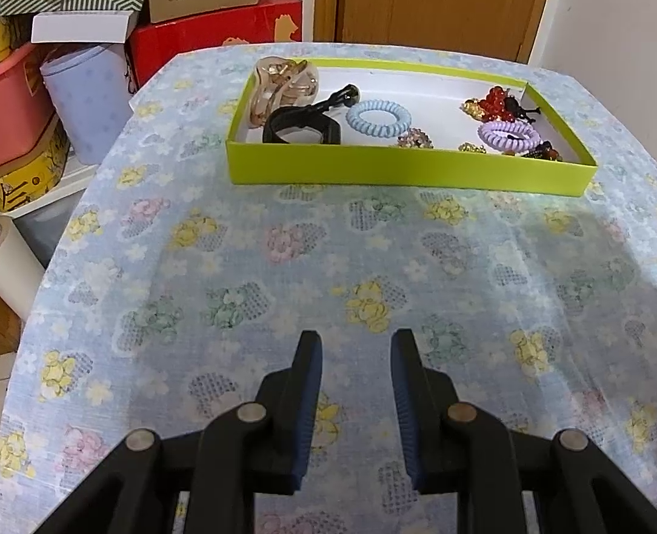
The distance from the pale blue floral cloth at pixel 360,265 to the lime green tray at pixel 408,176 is 8 centimetres.
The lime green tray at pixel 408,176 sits 24 centimetres from the camera.
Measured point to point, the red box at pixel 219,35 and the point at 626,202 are 80 centimetres apart.
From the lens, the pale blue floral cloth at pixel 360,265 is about 20 centimetres away.
